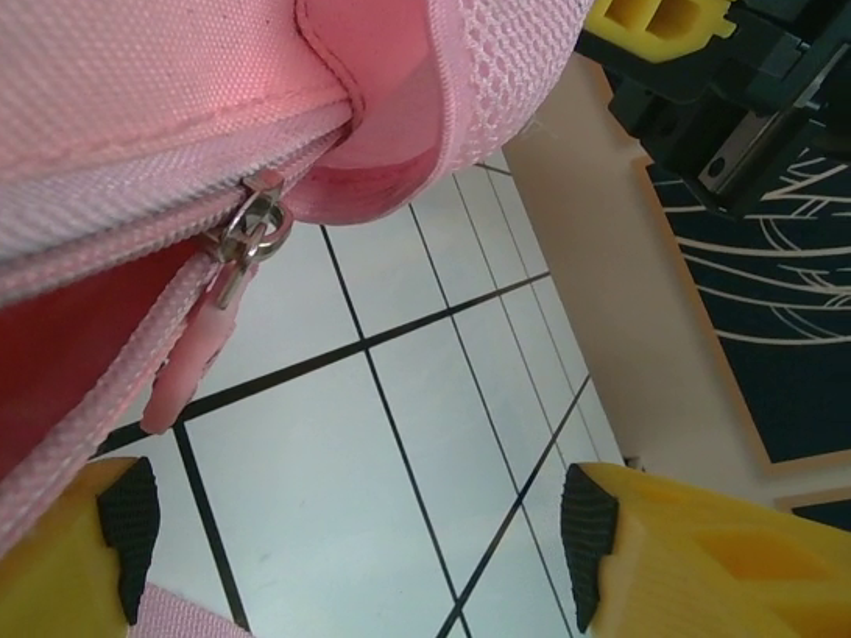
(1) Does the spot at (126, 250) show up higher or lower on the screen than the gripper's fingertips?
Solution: Higher
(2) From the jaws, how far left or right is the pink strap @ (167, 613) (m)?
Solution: Left 0.038 meters
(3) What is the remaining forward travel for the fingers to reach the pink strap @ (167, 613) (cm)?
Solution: 1.0 centimeters
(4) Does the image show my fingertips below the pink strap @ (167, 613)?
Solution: No
